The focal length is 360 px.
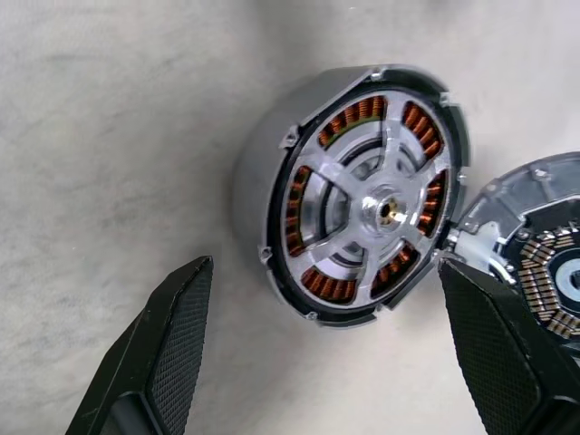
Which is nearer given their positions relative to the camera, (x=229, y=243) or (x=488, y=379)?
(x=488, y=379)

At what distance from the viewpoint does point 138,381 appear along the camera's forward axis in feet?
0.20

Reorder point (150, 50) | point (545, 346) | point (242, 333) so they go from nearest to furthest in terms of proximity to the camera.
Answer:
1. point (545, 346)
2. point (150, 50)
3. point (242, 333)

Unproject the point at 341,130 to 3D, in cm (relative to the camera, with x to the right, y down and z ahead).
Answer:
(1.6, -2.5, 10.5)

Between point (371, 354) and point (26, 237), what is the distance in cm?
14.6

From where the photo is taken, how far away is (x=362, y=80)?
0.335 feet

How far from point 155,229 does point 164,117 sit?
3.1 centimetres

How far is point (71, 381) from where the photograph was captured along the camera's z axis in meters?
0.10

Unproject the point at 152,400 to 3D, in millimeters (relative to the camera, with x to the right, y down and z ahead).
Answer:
(-23, 32, 62)

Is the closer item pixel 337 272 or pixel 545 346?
pixel 545 346

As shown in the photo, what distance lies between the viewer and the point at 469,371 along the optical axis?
8.4 cm

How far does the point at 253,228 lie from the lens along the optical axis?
10.2 cm

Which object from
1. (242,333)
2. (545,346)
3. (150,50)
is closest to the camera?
(545,346)

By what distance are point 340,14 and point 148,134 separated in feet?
0.24

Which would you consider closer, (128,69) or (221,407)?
(128,69)

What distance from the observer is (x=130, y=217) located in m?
0.10

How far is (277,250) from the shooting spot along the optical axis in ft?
0.34

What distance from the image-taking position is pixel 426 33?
0.14 m

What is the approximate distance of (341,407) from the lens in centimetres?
16.8

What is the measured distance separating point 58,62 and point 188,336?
0.07 metres

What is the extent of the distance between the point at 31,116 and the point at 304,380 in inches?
5.19

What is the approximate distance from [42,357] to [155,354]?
0.166ft

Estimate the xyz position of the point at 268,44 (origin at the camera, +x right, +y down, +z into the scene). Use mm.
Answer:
(-5, -51, 108)
